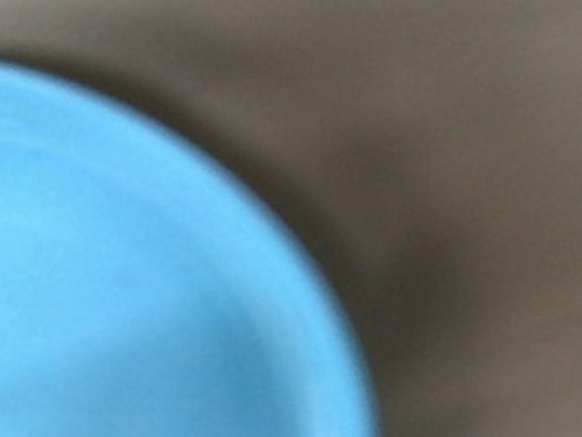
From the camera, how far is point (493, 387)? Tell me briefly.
0.220m or so.

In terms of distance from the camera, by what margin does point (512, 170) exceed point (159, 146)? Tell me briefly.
I'd say 0.029m.

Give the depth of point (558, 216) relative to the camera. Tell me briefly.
It's about 0.206m away.

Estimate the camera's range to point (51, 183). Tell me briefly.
Looks like 0.194m.

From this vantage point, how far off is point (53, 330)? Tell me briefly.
Close to 0.208m.

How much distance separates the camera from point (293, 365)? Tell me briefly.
The camera is 0.202m from point (293, 365).

